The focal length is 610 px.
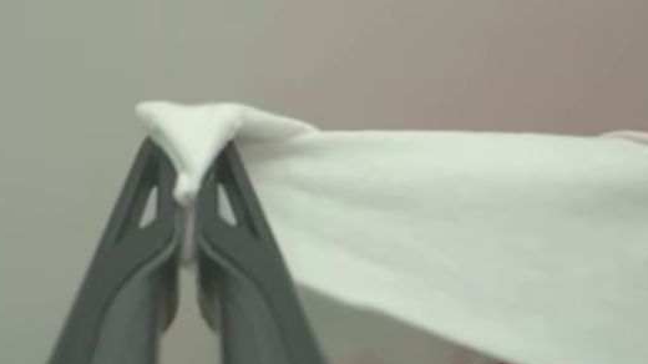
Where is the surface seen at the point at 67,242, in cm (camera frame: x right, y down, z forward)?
(-12.9, 3.3, 29.7)

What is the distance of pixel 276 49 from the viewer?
282mm

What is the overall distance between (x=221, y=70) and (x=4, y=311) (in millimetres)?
183

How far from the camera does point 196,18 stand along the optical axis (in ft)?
0.869

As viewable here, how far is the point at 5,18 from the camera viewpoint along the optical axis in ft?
0.794

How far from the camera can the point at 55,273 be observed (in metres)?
0.304

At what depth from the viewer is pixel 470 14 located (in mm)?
299

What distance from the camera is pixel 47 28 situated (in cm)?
24.8

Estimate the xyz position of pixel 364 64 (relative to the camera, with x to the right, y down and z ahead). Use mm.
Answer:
(19, -56, 296)

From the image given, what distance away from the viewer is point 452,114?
1.050 ft

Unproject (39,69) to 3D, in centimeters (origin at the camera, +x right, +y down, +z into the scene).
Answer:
(-12.8, -5.1, 25.5)

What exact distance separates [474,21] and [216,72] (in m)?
0.122

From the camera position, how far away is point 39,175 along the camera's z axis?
279mm

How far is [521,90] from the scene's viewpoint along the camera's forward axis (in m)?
0.324
